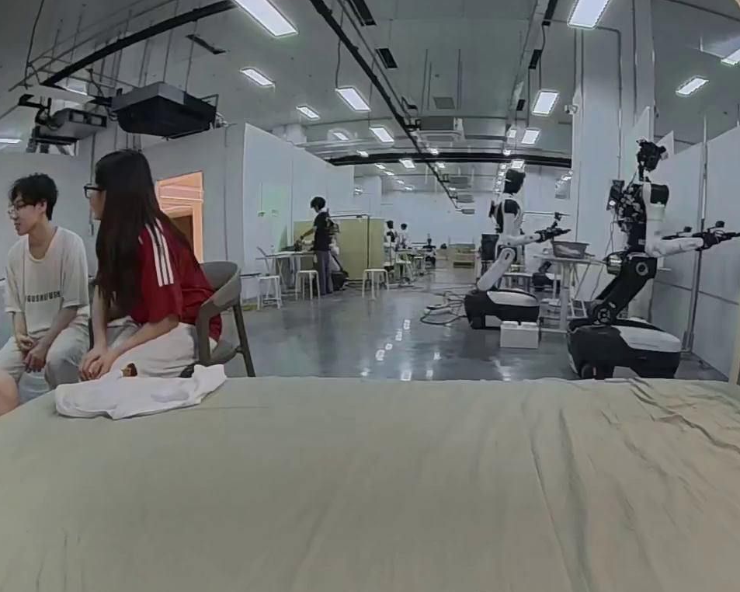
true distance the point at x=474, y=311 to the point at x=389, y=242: 338.4 centimeters.
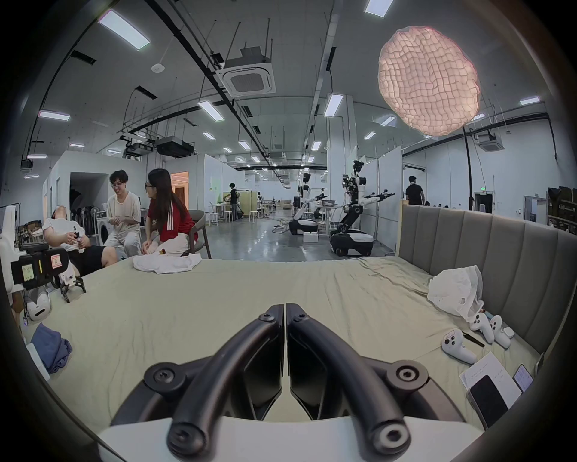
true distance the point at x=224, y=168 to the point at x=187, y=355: 776.7 centimeters.
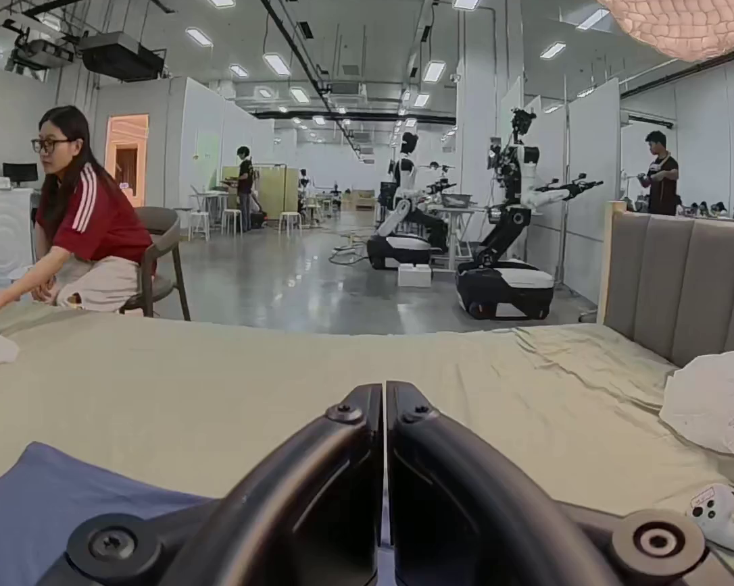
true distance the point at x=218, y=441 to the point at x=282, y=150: 725.3 centimeters.
